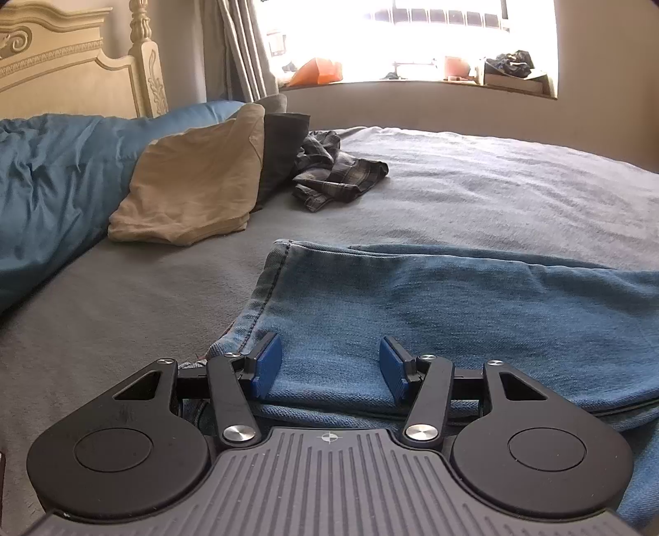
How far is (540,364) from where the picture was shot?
5.36 inches

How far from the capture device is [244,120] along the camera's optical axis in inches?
16.79

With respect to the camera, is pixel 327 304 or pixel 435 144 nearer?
pixel 327 304

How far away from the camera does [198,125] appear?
0.63 meters

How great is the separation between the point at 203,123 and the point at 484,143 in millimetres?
679

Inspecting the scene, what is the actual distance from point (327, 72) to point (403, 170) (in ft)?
4.20

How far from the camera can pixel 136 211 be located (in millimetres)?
386

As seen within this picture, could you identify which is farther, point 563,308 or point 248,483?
point 563,308

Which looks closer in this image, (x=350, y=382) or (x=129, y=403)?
(x=129, y=403)

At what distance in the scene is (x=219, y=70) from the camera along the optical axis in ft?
3.83

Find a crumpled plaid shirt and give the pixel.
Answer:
[333,169]

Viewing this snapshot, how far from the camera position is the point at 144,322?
0.751ft

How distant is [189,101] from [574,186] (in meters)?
1.52

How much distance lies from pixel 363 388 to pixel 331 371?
22mm

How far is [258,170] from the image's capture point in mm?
406

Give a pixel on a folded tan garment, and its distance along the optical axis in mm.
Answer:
(193, 181), 413 mm

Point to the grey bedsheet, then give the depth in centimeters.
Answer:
(494, 185), 38.5 centimeters

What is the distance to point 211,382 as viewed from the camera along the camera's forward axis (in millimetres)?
83

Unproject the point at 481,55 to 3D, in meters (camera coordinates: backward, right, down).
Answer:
(-1.418, 0.954, -1.364)

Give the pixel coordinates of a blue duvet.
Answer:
(54, 185)

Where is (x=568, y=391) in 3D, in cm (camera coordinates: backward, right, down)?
(-11.8, 12.6, 6.3)
